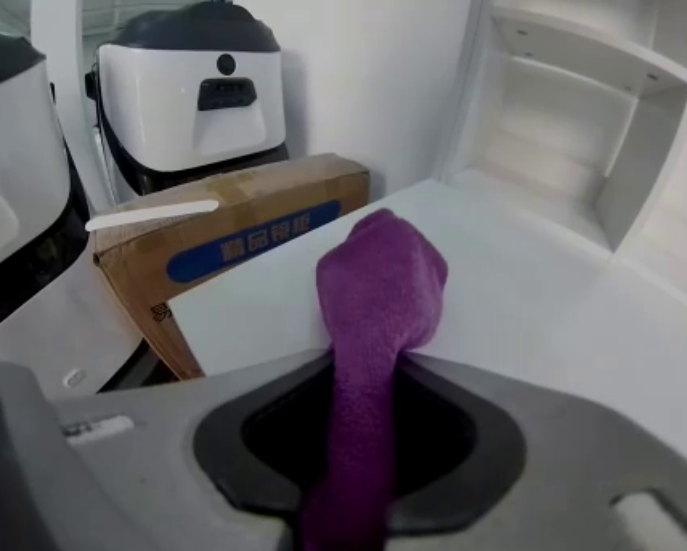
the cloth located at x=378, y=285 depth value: 10.5 cm
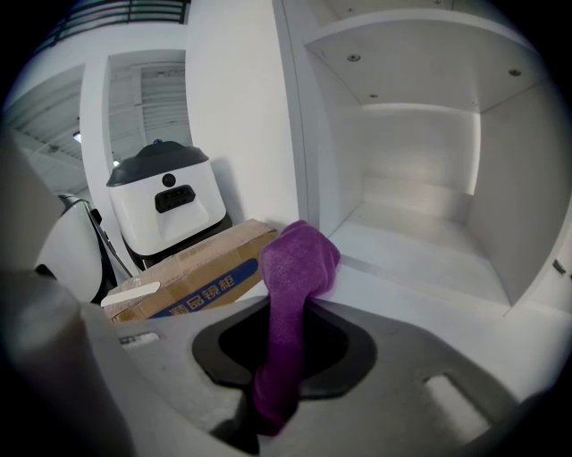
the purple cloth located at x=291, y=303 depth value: 9.2 cm
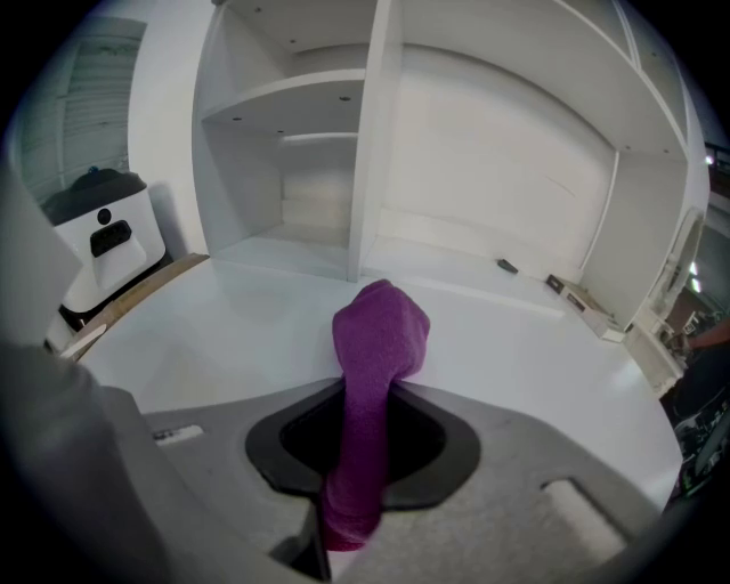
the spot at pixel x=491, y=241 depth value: 36.6 cm
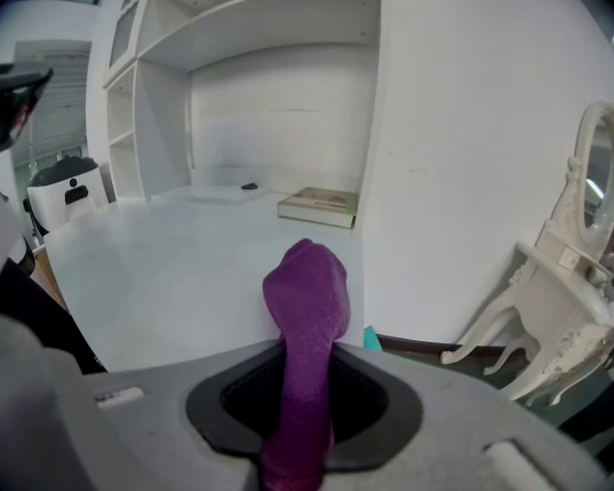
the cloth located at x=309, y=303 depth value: 9.8 cm
